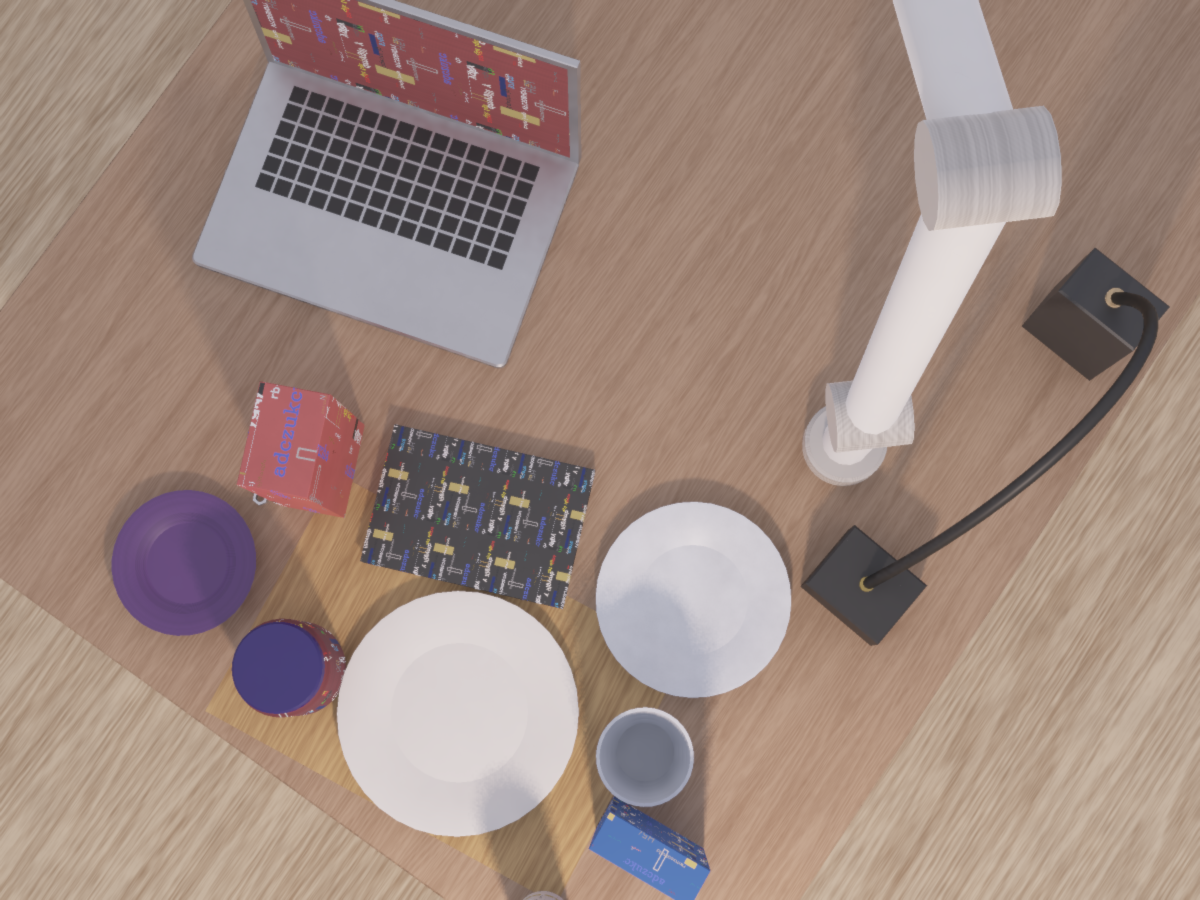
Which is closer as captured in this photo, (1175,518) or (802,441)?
(802,441)

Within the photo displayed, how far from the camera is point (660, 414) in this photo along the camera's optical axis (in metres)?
1.594

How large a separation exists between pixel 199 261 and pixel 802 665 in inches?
28.04

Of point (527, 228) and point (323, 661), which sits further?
point (527, 228)

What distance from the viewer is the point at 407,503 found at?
157.3 cm

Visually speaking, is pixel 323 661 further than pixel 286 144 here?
No

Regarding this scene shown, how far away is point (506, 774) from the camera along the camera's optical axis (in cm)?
154.3

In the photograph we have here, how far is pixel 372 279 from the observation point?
1.609m

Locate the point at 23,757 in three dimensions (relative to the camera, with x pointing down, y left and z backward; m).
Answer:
(0.421, 0.789, -2.231)

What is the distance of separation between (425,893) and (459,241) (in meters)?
0.993

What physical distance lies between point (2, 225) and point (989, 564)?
1.517 metres

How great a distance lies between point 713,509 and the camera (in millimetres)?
1561

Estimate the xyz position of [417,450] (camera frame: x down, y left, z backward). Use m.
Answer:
(0.000, 0.177, -1.580)

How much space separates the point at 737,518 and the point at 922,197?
696 millimetres

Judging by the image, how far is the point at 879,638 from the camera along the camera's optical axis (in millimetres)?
1501

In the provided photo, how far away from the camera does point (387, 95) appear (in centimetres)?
162.2

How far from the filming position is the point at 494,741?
1.550m
